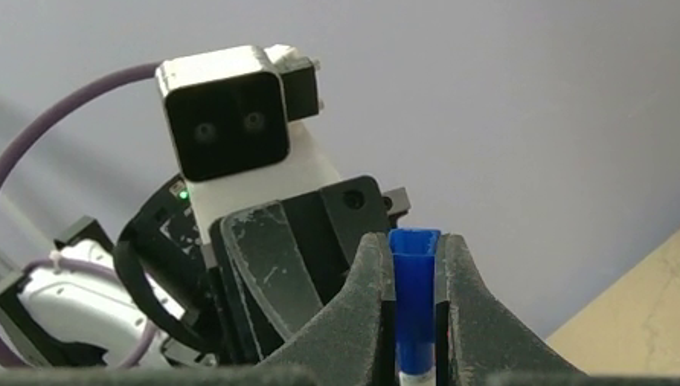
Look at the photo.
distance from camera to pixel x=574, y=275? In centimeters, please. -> Approximately 78.4 cm.
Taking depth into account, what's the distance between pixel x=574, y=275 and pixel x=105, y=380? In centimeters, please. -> Close to 81.0 cm.
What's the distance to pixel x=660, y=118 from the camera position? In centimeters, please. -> About 71.5 cm.
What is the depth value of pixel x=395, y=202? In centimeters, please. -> Its depth is about 25.9 cm.
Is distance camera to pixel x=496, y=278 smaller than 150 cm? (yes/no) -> yes
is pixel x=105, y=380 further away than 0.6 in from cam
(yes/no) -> yes
